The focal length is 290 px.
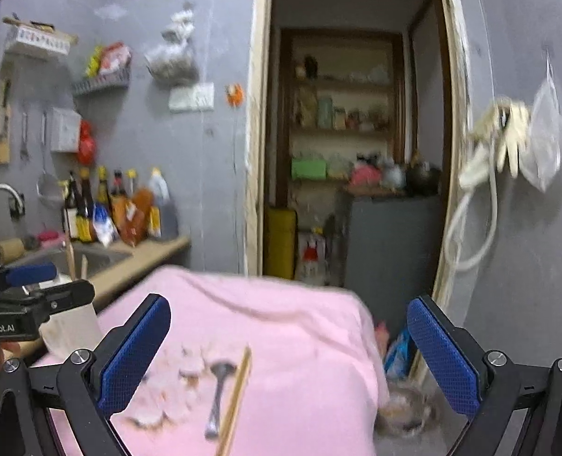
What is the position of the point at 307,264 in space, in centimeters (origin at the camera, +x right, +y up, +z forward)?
(17.8, -24.7, 192.1)

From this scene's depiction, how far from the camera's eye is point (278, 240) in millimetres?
1981

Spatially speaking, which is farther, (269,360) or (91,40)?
(91,40)

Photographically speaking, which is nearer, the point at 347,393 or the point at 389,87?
the point at 347,393

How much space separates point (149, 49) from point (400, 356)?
1.714m

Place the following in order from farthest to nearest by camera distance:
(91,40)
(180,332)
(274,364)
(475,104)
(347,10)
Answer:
(347,10) > (91,40) > (475,104) > (180,332) > (274,364)

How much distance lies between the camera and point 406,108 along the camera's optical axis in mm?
1818

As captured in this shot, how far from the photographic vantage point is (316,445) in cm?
24.8

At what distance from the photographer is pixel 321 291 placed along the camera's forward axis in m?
0.593

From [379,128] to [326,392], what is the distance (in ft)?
6.723

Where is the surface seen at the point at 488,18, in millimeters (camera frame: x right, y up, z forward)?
(733, 726, 594)

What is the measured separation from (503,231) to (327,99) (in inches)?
67.30

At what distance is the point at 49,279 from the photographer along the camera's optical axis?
0.714 feet

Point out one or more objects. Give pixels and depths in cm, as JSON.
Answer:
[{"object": "chopsticks", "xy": [232, 406], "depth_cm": 31.2}]

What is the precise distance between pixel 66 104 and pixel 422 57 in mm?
1990

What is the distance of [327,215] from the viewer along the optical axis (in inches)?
85.63

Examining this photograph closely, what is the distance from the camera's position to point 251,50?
827 millimetres

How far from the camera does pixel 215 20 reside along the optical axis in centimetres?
80.8
